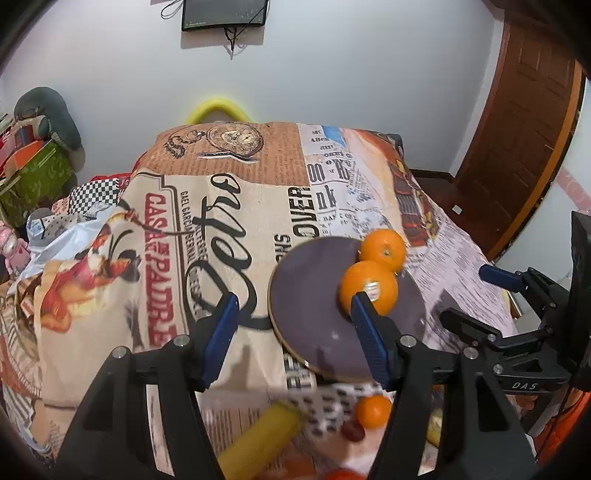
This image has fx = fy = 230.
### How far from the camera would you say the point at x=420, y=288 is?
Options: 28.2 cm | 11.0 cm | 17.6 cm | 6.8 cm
28.2 cm

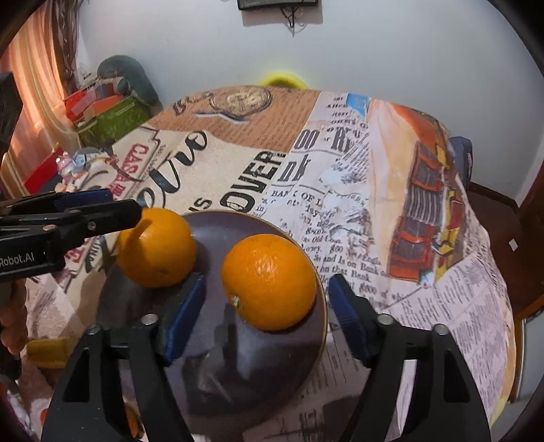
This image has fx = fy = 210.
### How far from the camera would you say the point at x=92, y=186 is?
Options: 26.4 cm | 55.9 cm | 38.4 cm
26.4 cm

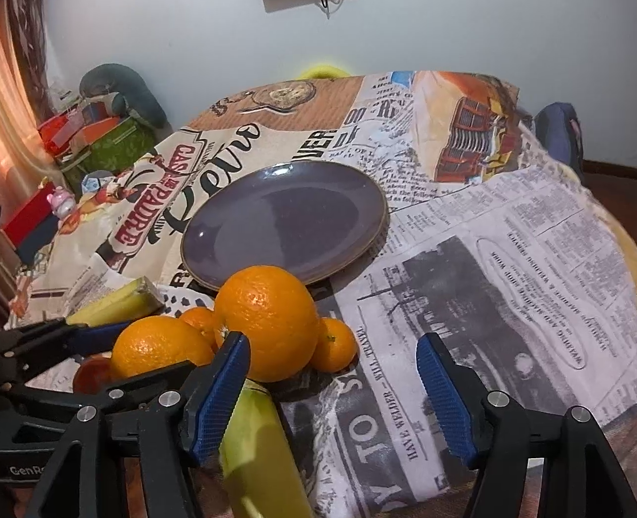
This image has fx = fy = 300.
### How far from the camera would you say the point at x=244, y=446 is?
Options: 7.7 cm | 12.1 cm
12.1 cm

